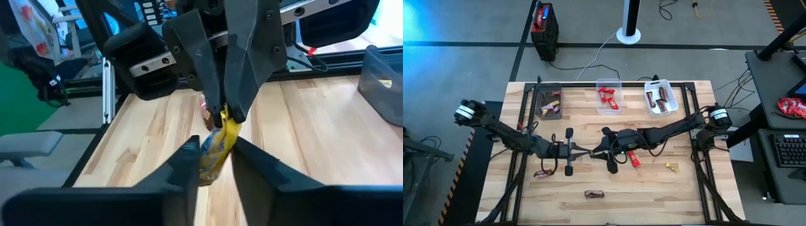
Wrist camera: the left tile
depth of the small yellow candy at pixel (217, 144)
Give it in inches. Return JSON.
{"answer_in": 3.6}
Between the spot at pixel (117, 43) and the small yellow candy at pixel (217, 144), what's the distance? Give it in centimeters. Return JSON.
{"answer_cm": 11.7}
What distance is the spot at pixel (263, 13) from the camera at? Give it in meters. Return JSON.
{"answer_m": 0.119}
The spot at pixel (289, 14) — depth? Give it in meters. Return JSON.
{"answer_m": 0.131}
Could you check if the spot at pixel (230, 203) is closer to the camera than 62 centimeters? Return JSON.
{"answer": true}
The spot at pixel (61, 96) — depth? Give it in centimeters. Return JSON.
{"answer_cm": 55.2}
